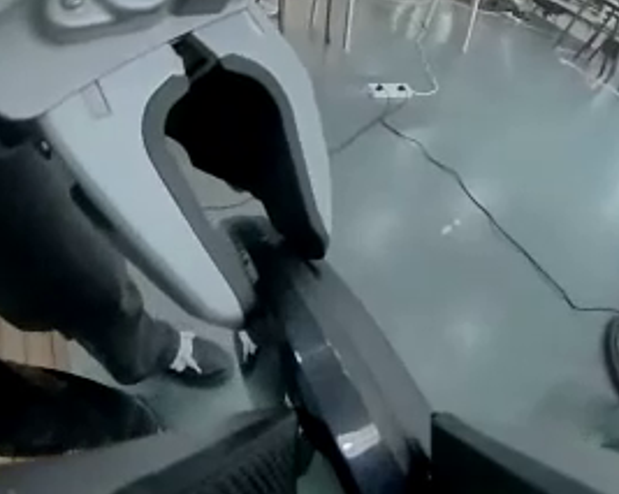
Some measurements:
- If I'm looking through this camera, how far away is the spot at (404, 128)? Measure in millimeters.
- about 1545 mm
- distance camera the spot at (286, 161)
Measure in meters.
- about 0.149 m
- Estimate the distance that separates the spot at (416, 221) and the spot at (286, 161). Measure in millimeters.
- about 1085 mm
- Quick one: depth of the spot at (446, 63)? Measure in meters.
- about 2.136 m
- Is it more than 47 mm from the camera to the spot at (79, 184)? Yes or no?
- yes
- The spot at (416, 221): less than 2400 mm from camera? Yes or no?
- yes
